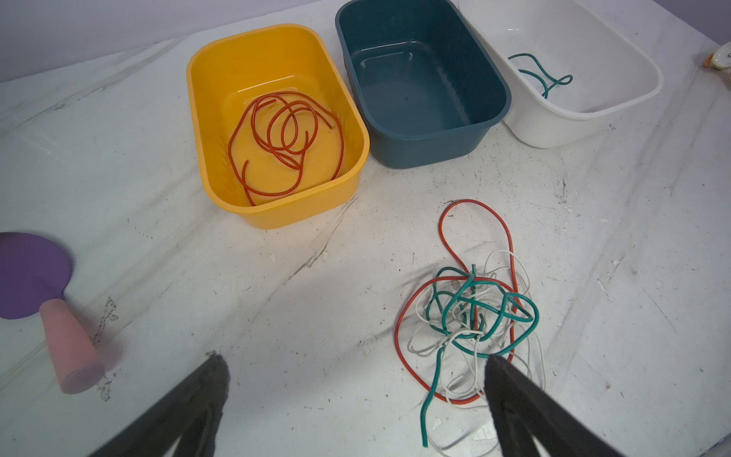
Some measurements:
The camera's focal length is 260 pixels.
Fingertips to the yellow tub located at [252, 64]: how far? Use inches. 15.3 in
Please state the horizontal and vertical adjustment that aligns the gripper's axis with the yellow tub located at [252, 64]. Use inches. Left by 5.5 in, up by 4.5 in
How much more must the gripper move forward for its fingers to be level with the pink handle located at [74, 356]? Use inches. 3.3 in
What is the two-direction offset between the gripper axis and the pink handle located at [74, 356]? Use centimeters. Left by 23.1 cm, down by 9.7 cm
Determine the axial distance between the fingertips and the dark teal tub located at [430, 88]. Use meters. 0.353 m
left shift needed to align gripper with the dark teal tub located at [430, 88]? Nope
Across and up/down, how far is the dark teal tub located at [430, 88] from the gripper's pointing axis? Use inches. Right by 4.3 in, up by 3.4 in
